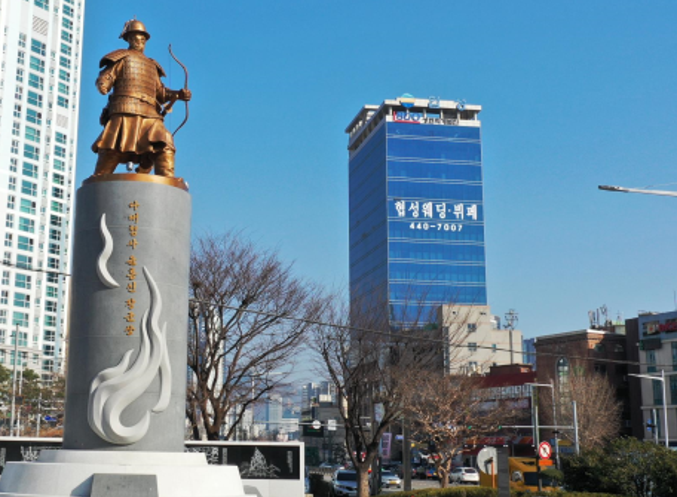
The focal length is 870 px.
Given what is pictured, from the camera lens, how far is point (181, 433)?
18932 mm

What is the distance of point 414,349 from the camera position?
127ft

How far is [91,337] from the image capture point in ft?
60.2

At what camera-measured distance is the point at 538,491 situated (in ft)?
82.2

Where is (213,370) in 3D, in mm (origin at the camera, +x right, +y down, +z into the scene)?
(-5167, 5007, 35484)

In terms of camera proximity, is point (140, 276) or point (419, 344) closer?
point (140, 276)

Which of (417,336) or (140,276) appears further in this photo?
(417,336)

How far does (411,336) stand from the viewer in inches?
1502

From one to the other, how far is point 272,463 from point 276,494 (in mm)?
965

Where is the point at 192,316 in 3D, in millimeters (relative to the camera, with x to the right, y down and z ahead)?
(-5857, 2732, 34458)

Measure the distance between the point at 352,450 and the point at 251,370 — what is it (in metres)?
7.75

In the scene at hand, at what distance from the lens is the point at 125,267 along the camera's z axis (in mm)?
18573

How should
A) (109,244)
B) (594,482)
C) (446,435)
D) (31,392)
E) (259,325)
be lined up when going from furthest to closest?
(31,392) → (446,435) → (259,325) → (594,482) → (109,244)

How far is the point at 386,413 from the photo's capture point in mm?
38147

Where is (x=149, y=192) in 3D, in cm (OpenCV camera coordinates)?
(-421, -125, 1908)

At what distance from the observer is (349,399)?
126 ft

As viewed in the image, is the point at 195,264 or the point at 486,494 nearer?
the point at 486,494

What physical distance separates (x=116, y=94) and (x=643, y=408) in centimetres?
7084

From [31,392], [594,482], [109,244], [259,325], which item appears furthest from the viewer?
[31,392]

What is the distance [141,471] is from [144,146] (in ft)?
24.2

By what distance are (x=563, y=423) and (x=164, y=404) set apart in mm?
57478

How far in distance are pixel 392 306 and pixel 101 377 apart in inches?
1080

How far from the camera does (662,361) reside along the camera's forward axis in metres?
80.1
